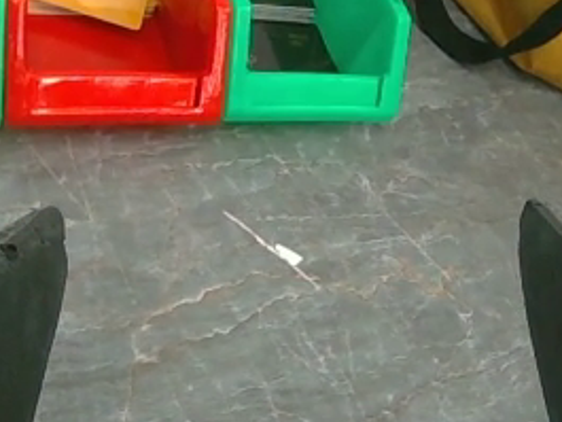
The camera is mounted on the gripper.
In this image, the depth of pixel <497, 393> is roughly 47.4cm.
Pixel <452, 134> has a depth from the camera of 58.4cm.
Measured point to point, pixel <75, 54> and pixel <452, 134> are 26.4cm apart.
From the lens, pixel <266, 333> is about 44.3cm away.
